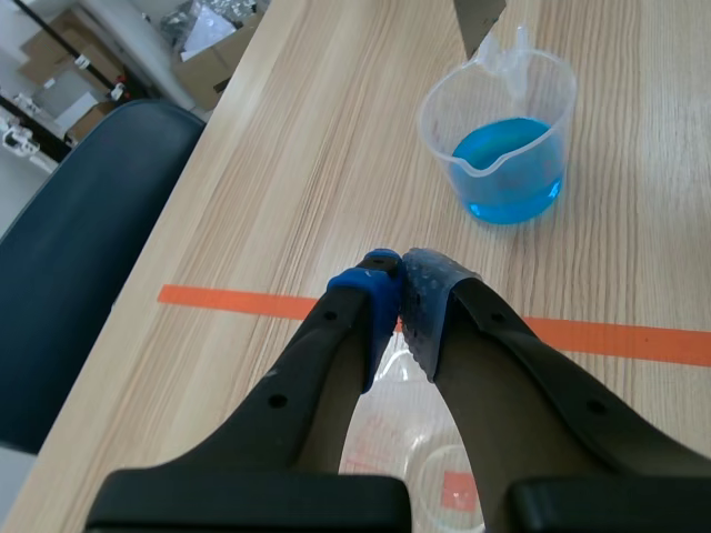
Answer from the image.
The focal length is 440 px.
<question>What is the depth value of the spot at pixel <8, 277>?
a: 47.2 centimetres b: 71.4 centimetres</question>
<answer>a</answer>
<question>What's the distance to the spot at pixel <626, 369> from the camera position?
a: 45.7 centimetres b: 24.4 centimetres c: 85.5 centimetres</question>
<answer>b</answer>
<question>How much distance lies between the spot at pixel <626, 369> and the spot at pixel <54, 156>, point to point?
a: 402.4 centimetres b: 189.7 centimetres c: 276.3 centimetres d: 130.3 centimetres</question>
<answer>b</answer>
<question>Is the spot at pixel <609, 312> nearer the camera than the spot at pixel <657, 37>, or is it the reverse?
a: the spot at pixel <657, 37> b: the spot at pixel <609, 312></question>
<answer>b</answer>
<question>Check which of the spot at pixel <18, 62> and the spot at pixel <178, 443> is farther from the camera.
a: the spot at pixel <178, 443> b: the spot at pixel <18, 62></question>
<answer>b</answer>
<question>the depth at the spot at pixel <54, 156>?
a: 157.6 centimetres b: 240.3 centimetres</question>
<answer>a</answer>
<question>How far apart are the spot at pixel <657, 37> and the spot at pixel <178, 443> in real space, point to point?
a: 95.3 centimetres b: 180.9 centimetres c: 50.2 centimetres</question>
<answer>c</answer>
